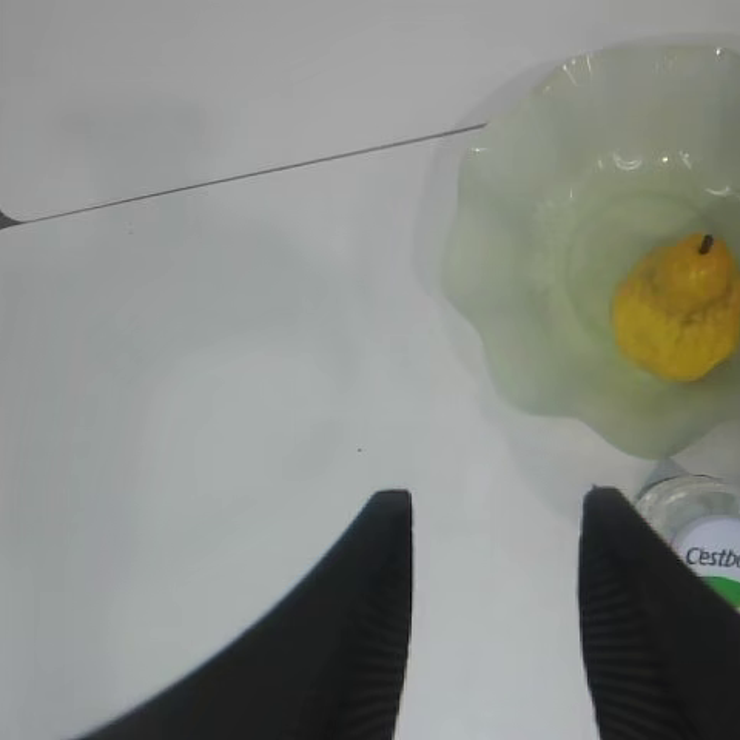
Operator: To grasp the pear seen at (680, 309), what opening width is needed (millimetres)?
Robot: 72
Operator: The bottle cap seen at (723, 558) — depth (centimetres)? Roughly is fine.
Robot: 24
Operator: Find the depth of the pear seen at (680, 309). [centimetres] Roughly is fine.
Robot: 36
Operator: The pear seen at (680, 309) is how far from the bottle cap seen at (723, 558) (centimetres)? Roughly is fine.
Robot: 15
